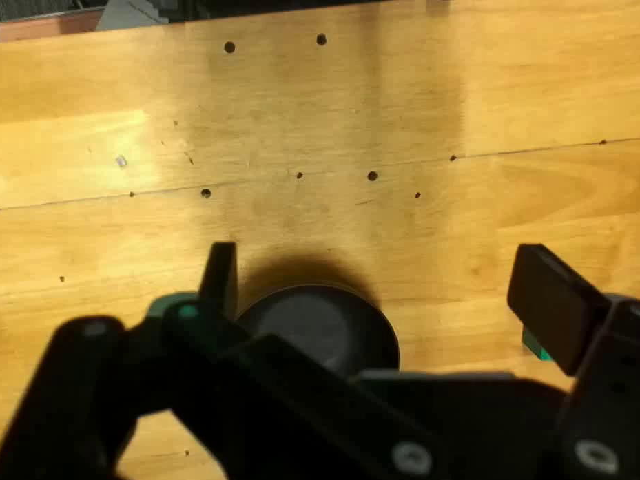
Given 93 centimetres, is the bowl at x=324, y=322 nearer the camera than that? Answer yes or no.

Yes.

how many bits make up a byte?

eight bits

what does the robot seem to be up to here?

it looks like it's reaching toward things on the table, maybe to pick something up, though it's hard to be sure.

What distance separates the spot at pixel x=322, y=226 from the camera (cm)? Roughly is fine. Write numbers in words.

Fifty-one centimetres.

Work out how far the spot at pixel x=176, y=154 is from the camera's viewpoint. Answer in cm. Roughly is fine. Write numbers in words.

Forty-seven centimetres.

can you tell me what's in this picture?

a black robot gripper is held open above a wooden surface dotted with small dark holes, with a dark round bowl-like object partly hidden behind the gripper.

